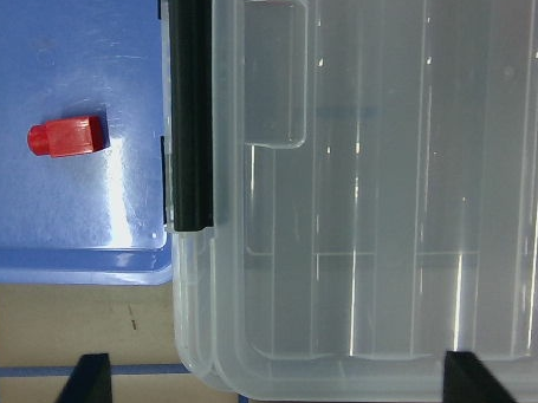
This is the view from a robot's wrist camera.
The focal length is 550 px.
<question>What translation, sideways and vertical only, points the jaws at the black latch bar, in m?</question>
<answer>0.041 m left / 0.093 m up</answer>
<question>What translation, sideways and vertical only, points the jaws at the small red block, in m?</question>
<answer>0.154 m left / 0.047 m up</answer>
<question>How far ahead of the fingertips, along the gripper's axis, is the black latch bar, in m?</question>
<answer>about 0.159 m</answer>
<question>How far must the end effector move forward until its tips are level with the small red block, in m?</question>
<answer>about 0.305 m</answer>
